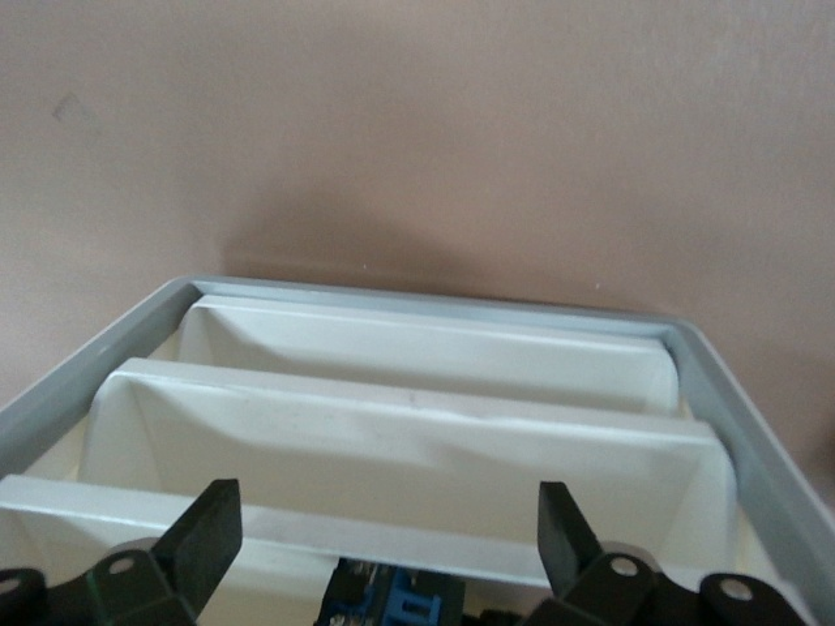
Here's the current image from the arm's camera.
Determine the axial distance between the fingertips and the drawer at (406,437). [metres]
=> 0.043 metres ahead.
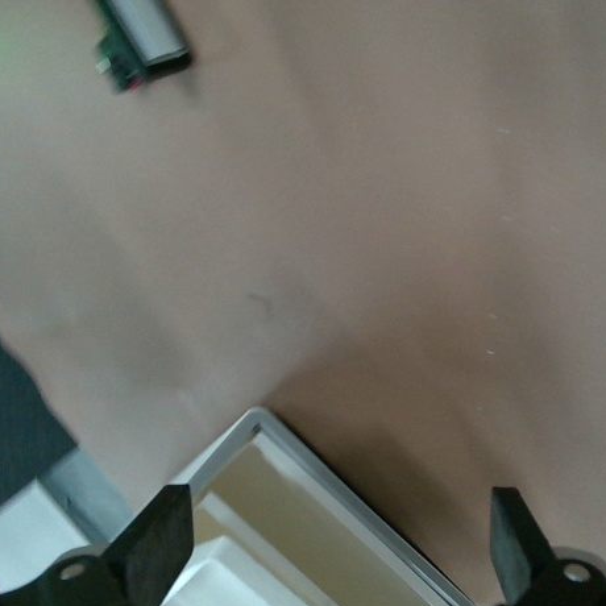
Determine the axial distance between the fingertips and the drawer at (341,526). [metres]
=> 0.271 metres ahead.
